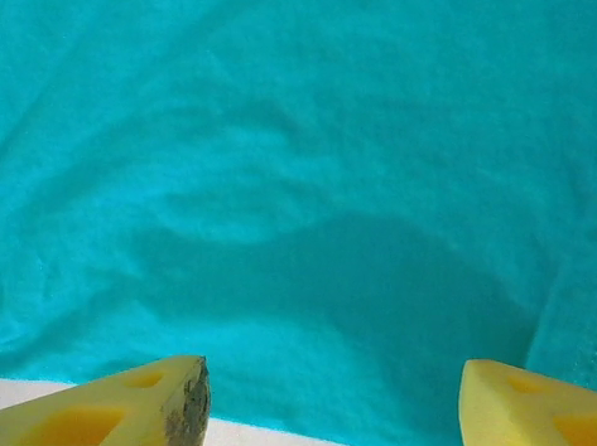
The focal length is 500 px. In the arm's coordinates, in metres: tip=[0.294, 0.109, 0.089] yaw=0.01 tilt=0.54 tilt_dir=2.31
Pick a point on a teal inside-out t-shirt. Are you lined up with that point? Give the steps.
Teal inside-out t-shirt: at (343, 150)
Spot straight below the gripper: (416, 292)
Error right in the image ~ -0.027 m
Error up in the image ~ 0.046 m
Image right, in the arm's axes = (cos(yaw), sin(yaw)) = (cos(0.01), sin(0.01)) = (1.000, 0.010)
Image up, in the arm's axes = (-sin(yaw), cos(yaw)) = (-0.010, 1.000)
Move = error right * image right + error up * image up = -0.027 * (1.000, 0.010) + 0.046 * (-0.010, 1.000) = (-0.027, 0.046) m
Target = tip + move = (0.294, 0.109) + (-0.027, 0.046) = (0.267, 0.155) m
Distance to move = sqrt((-0.027)**2 + 0.046**2) = 0.053 m
Lined up (within 0.02 m)? 0.053 >= 0.02, so no
